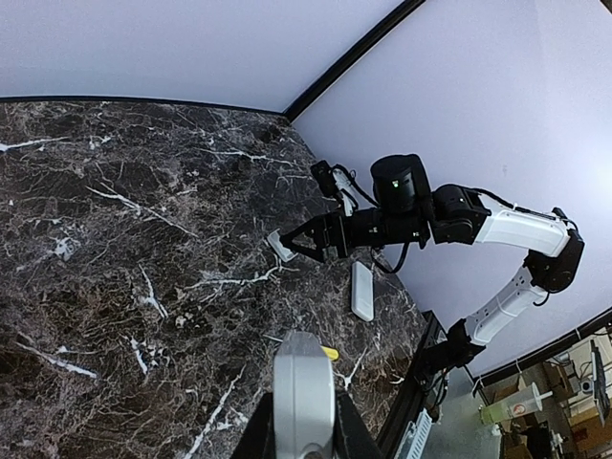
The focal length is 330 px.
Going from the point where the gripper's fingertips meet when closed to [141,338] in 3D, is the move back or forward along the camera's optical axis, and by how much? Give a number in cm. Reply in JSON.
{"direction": "forward", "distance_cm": 21.7}

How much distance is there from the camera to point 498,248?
0.754 m

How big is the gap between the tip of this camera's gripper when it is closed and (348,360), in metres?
0.468

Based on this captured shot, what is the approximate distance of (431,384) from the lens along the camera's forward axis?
642 millimetres

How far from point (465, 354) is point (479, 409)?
1.219ft

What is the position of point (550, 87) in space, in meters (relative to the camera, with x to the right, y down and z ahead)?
(0.632, -0.358, 0.596)

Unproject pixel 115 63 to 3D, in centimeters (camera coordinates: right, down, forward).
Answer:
(-29.7, -27.2, 43.0)

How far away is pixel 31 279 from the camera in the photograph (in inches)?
9.86

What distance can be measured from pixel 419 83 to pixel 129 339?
0.858 meters

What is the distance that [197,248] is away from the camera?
43.6 cm

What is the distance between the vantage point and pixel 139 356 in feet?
0.976

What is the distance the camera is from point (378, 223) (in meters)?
0.452

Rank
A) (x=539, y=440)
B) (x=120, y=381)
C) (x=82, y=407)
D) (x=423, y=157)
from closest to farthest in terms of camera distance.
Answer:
(x=82, y=407) → (x=120, y=381) → (x=423, y=157) → (x=539, y=440)

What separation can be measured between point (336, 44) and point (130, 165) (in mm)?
627

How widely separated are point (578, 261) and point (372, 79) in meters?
0.695

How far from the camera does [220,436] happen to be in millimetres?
305

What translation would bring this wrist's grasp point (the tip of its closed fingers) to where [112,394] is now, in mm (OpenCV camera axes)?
(-181, 104, 162)

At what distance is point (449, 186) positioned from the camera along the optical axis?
440 millimetres

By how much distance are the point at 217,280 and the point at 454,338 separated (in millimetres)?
515

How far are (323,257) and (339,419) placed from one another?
0.386 m

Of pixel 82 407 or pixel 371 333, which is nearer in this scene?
pixel 82 407

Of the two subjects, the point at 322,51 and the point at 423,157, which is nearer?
the point at 322,51

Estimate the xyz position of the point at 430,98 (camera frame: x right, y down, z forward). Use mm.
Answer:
(351, -350, 771)

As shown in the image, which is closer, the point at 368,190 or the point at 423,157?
the point at 423,157

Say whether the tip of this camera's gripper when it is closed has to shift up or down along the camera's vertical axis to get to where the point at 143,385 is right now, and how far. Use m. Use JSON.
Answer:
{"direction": "down", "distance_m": 0.103}

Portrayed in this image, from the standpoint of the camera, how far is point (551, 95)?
600 millimetres

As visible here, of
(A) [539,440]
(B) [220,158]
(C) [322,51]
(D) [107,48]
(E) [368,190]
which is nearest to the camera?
(D) [107,48]
